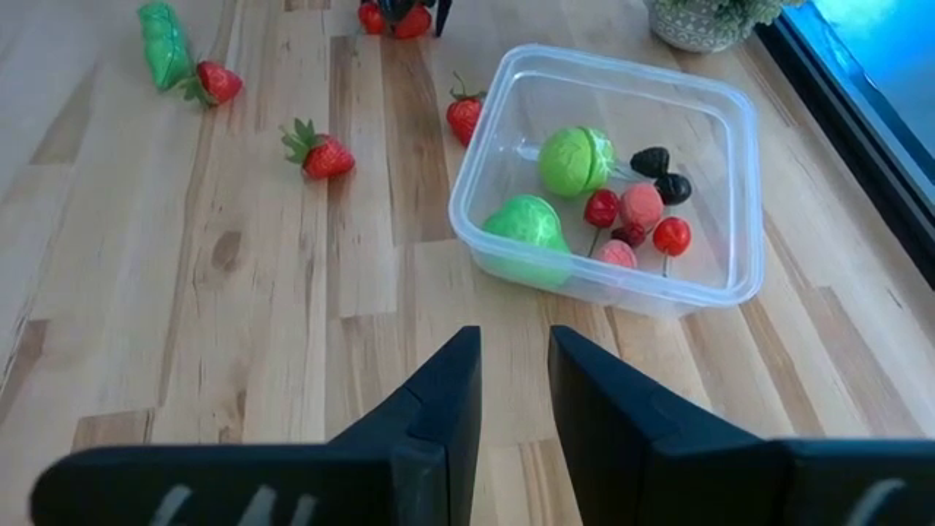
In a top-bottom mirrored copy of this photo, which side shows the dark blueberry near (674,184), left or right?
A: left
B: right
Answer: B
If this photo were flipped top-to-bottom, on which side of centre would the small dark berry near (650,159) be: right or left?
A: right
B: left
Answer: A
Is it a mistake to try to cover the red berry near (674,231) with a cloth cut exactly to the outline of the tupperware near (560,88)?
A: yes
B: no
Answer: B
